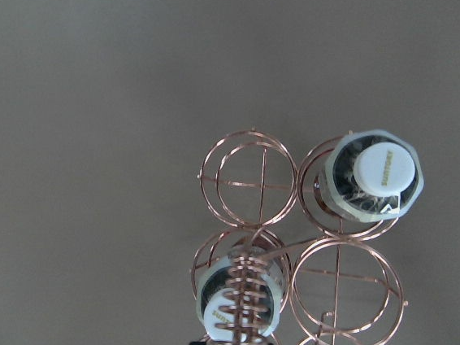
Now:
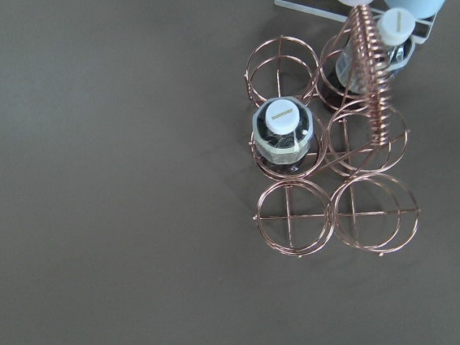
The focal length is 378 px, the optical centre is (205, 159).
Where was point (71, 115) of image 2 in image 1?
out of view
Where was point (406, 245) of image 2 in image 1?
out of view
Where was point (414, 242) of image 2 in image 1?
out of view
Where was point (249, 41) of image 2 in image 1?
out of view
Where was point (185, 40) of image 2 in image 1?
out of view
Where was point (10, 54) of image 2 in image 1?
out of view
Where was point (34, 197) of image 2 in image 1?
out of view
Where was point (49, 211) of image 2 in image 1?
out of view
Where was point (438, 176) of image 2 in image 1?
out of view
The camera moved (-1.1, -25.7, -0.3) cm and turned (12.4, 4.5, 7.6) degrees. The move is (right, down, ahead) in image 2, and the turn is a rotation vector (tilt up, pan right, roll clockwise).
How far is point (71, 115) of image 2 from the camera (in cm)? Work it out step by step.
Same point in image 1: out of view, so can't triangulate
Depth ~ 63.1 cm
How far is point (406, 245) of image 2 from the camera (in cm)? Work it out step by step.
Same point in image 1: out of view, so can't triangulate
Depth ~ 51.2 cm
